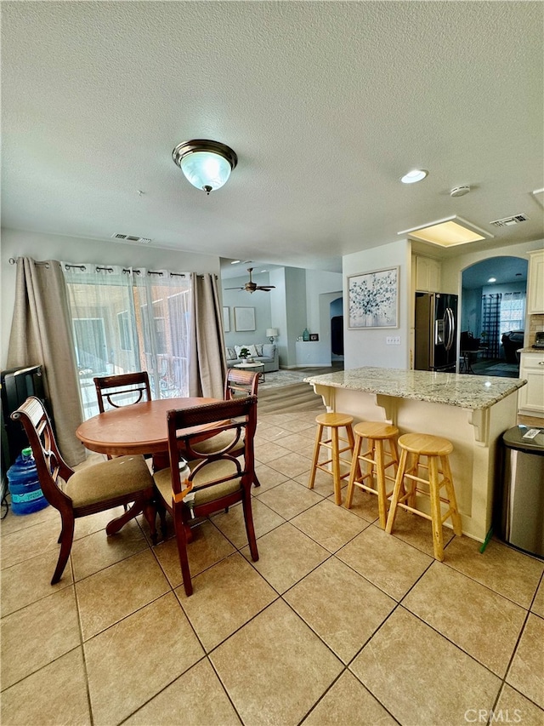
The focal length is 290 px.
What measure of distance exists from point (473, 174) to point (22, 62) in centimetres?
268

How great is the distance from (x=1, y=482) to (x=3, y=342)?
1.34m

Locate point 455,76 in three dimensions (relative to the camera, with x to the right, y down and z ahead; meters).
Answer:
(0.81, -1.27, 1.29)

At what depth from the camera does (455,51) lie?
1181 millimetres

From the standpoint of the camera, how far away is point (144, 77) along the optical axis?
1232 millimetres

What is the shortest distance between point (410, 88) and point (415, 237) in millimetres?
2720

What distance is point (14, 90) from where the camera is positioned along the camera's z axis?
1260 mm

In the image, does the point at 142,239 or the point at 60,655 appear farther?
the point at 142,239

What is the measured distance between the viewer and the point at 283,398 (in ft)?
18.4

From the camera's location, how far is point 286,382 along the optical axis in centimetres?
712

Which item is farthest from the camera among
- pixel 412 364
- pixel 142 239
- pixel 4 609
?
pixel 412 364

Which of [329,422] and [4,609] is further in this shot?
[329,422]

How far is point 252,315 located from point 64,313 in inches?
263

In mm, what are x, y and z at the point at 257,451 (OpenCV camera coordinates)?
(-167, 990, 3266)

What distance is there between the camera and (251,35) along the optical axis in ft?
3.56

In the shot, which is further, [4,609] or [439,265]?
[439,265]

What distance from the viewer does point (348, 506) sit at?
215cm

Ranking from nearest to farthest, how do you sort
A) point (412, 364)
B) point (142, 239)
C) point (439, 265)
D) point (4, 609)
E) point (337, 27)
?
point (337, 27)
point (4, 609)
point (142, 239)
point (412, 364)
point (439, 265)

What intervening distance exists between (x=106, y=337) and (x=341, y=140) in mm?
3136

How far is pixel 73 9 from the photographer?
974mm

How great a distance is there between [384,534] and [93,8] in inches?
109

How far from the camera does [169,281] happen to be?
396 cm

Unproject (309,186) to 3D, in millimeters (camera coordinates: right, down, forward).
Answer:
(296, -1378, 2283)
